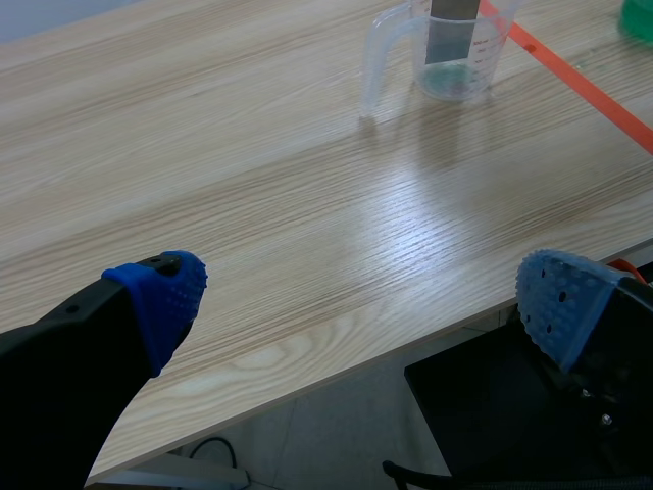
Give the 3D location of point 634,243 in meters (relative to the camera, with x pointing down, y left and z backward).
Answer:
(-0.007, -0.218, -0.285)

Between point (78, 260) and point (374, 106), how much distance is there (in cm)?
29.9

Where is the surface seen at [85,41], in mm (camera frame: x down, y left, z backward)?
(-280, 324, -525)

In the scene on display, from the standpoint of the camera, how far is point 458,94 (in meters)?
0.371

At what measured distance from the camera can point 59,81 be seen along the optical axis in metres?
0.484

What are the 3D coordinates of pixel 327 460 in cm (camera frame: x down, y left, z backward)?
(45.1, 0.7, -86.5)

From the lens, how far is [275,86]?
42.8cm

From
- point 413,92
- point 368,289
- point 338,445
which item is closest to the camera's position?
point 368,289

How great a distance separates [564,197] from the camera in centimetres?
31.1

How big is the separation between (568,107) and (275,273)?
0.300 m

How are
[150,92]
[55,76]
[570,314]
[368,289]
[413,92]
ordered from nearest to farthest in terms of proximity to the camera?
1. [570,314]
2. [368,289]
3. [413,92]
4. [150,92]
5. [55,76]

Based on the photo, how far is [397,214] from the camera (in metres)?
0.322

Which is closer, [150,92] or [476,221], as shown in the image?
[476,221]

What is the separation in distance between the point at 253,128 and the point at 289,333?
219mm

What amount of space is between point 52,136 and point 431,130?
0.399 m

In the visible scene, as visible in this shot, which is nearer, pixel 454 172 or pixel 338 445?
pixel 454 172

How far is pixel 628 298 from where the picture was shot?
80 millimetres

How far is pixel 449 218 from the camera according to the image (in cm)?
31.4

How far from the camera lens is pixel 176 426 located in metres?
0.259

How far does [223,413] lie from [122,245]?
17.6 centimetres

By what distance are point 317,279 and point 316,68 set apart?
0.843 feet

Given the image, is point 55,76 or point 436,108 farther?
point 55,76

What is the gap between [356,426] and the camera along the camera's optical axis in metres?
0.892
